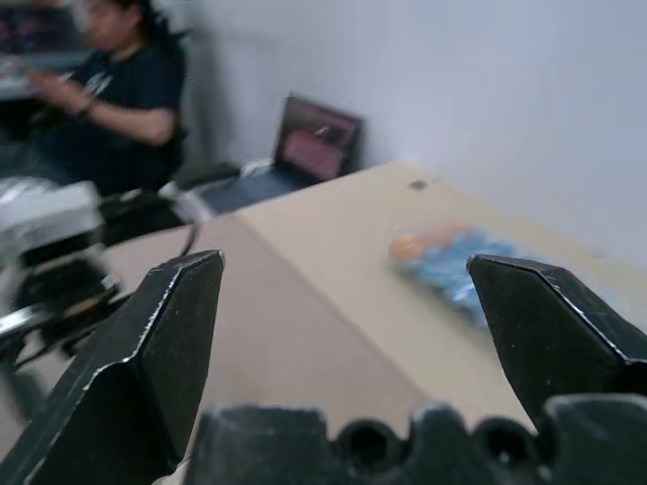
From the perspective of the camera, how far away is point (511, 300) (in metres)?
0.08

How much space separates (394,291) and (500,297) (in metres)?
0.44

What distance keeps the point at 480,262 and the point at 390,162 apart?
2.564ft

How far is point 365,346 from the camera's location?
44.3cm

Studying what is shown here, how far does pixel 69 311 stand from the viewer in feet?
0.78

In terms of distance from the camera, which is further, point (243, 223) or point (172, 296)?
point (243, 223)

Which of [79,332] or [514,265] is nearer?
[514,265]

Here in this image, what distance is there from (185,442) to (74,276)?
0.22m

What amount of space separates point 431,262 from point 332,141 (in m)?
0.55

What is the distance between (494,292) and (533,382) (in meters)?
0.02

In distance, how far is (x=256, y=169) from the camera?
1132mm

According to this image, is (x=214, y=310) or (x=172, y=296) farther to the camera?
(x=214, y=310)

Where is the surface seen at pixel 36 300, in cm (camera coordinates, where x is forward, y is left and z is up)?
(23.3, 16.9, -3.5)

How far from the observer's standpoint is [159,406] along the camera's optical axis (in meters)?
0.06

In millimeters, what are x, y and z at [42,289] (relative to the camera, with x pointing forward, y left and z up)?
(237, 168, -29)

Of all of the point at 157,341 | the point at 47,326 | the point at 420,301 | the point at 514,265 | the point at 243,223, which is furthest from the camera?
the point at 243,223

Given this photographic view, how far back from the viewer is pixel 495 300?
90mm

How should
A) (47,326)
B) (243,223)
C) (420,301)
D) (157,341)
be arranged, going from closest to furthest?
(157,341), (47,326), (420,301), (243,223)

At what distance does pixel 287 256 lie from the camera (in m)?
0.58

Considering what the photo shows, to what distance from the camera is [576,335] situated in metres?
0.07

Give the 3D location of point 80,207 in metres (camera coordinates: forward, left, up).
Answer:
(0.229, 0.140, 0.019)

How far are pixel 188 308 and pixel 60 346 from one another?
22.5cm

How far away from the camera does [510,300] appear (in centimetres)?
8.4
